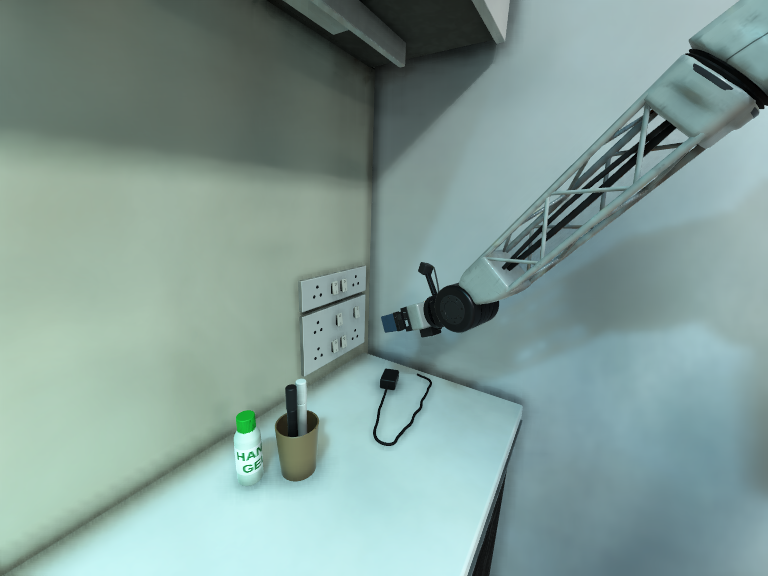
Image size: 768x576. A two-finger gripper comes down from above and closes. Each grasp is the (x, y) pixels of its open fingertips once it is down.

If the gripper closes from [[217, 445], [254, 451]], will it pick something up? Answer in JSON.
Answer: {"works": false, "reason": "misses"}

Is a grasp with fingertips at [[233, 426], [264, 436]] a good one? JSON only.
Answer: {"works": true}

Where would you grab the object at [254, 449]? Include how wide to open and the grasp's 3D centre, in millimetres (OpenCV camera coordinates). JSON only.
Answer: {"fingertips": [[228, 438], [265, 429]], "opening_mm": 55, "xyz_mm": [-217, 232, 504]}

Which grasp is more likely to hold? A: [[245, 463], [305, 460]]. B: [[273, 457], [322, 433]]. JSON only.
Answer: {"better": "B", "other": "slips"}

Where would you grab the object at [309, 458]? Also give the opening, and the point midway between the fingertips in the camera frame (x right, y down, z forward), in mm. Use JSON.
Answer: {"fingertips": [[271, 451], [321, 447]], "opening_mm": 79, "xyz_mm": [-142, 262, 516]}

